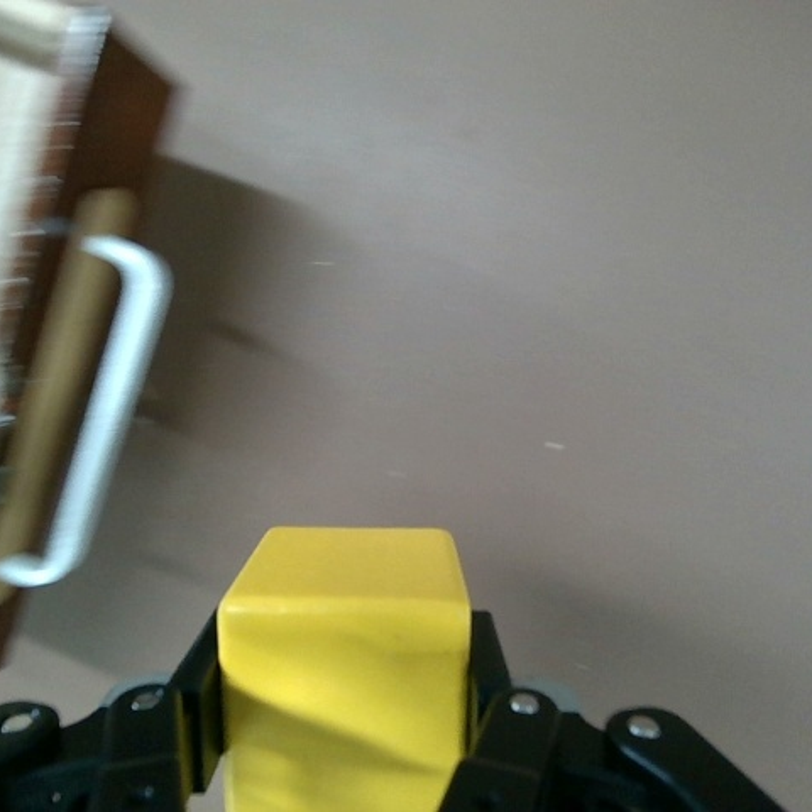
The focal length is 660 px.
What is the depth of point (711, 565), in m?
0.413
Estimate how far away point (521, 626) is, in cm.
43.3
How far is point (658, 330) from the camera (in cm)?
40.4
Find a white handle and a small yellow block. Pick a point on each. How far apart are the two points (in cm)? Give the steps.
White handle: at (146, 278), depth ≈ 28.6 cm
Small yellow block: at (345, 625), depth ≈ 12.6 cm
Gap across the image ≈ 14.1 cm
Depth gap = 28.6 - 12.6 = 16.0 cm
Distance = √(gap across the image² + depth gap²) = √(14.1² + 16.0²) = 21.3 cm
